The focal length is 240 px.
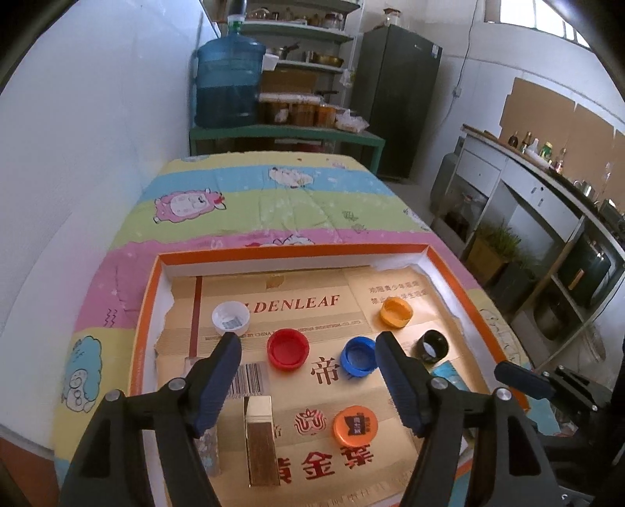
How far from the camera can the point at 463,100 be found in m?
1.331

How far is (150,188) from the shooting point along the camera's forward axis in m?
0.363

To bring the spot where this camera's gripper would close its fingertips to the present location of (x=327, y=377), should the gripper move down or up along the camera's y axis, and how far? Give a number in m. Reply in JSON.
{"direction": "down", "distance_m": 0.043}

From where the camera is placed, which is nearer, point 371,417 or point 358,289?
point 371,417

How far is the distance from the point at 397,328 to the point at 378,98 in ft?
6.514

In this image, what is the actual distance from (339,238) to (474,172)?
1270 millimetres

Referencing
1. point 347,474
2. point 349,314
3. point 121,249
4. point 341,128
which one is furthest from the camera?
point 341,128

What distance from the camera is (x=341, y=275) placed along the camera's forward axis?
0.818 ft

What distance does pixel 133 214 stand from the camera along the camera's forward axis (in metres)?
0.296

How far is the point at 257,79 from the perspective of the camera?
27.02 inches

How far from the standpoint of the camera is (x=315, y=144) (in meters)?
1.559

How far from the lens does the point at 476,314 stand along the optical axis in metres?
0.200

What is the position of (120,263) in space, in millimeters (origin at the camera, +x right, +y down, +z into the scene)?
(-223, -12, 217)

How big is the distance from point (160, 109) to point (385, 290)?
60.3 centimetres

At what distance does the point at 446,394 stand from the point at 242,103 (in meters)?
1.015

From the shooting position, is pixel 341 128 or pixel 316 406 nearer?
pixel 316 406

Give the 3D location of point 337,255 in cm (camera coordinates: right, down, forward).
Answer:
(2.8, -1.8, 24.5)

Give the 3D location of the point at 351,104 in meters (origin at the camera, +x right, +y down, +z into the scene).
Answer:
(0.364, -1.499, 1.722)

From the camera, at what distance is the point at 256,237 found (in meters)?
0.279

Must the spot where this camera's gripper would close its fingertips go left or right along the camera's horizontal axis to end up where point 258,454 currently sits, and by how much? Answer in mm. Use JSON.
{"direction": "left", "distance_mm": 29}

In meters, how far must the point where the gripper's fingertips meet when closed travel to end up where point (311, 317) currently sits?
0.075

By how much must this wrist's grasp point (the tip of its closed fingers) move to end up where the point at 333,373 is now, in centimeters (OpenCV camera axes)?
(1.7, 4.1, 3.8)

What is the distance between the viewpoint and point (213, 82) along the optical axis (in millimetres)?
633

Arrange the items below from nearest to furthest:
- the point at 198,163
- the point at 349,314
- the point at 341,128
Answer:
the point at 349,314 → the point at 198,163 → the point at 341,128

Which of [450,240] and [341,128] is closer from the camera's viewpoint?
[341,128]

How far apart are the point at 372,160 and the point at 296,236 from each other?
89.8 cm

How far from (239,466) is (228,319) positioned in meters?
0.112
